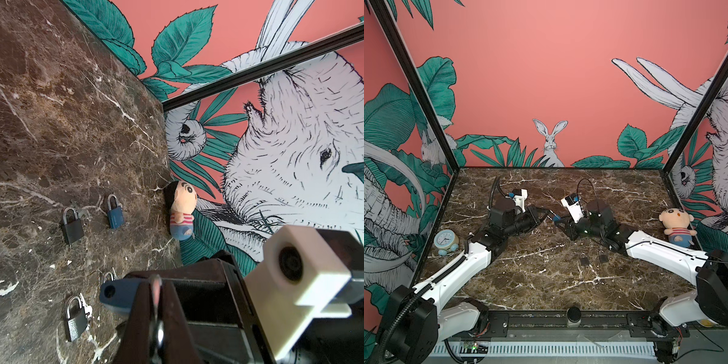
[request] closest to cam between the small silver key seen at 86,308 and the surface at 242,337? Answer in a sentence.
[reply] In this photo, of the small silver key seen at 86,308 and the surface at 242,337, the one closer to the camera is the surface at 242,337.
[request] What depth would a depth sensor at the camera report for the surface at 228,60? Answer in a sentence.
[reply] The distance from the camera to the surface at 228,60 is 69.1 centimeters.
[request] How far are the surface at 228,60 and the small silver key seen at 86,308 from each other? Answer in a sentence.
[reply] The distance of the surface at 228,60 from the small silver key seen at 86,308 is about 74.1 centimeters.
[request] what's the real distance the surface at 358,43 to the surface at 298,82
Answer in a sentence.
[reply] Going straight from the surface at 358,43 to the surface at 298,82 covers 17.0 centimeters.
